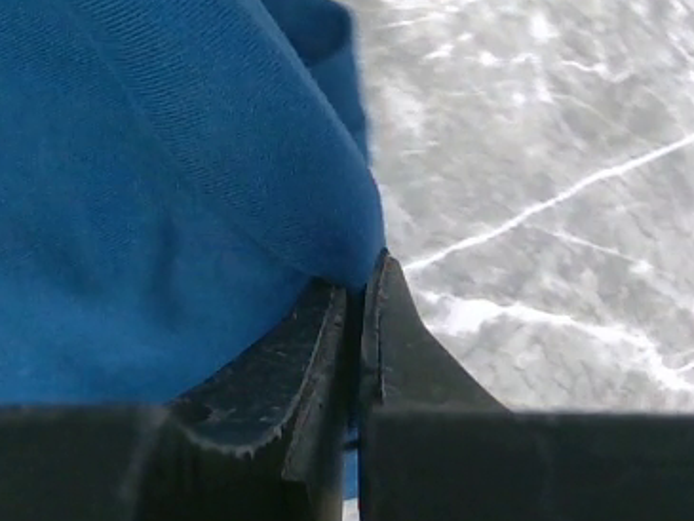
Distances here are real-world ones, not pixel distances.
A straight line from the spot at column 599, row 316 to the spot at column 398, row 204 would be 9.4cm long.
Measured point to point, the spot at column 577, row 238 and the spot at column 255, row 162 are 14.5cm apart.
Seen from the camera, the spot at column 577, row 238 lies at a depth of 25.2cm.
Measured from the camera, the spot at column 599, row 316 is 26.9cm away.
